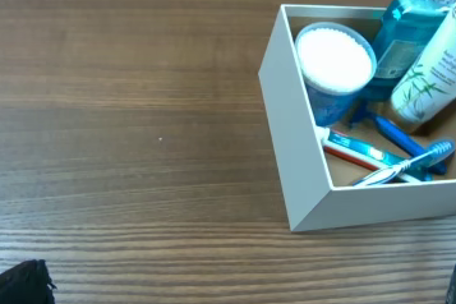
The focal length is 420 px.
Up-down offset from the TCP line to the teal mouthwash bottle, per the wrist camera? 0.5 cm up.
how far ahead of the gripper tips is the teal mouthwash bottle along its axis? About 30.7 cm.
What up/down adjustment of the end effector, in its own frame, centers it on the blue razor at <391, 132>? 11.8 cm down.
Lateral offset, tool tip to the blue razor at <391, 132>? 14.9 cm to the right.
